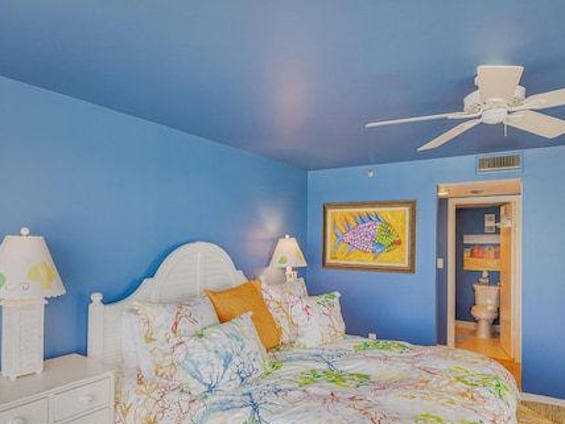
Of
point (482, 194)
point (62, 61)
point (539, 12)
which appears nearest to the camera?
point (539, 12)

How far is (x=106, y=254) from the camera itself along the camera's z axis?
2562 millimetres

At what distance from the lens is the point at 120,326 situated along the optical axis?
8.14 ft

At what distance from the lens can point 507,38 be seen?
71.2 inches

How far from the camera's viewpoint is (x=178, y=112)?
274 cm

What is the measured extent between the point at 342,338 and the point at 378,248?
1546 mm

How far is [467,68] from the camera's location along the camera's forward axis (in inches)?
81.8

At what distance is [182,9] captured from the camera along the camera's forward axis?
155 centimetres

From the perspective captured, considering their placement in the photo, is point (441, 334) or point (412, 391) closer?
point (412, 391)

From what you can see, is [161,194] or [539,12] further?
[161,194]

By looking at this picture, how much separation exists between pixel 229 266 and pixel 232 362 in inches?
52.6

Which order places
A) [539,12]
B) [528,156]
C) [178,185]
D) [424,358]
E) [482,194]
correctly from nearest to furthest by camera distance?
[539,12]
[424,358]
[178,185]
[528,156]
[482,194]

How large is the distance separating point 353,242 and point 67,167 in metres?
3.15

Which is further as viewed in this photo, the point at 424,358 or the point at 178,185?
the point at 178,185

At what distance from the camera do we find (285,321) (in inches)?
120

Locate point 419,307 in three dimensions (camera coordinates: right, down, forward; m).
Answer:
(1.39, 0.99, 4.25)

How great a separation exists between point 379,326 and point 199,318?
2.56m

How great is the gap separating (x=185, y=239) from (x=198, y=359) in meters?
1.27

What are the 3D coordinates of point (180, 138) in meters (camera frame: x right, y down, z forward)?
(-0.81, -0.57, 3.18)

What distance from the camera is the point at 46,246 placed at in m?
2.07

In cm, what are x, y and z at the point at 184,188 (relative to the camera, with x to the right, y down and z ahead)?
(-79, -18, 319)

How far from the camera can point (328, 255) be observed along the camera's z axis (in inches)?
189

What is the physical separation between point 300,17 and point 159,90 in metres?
1.06
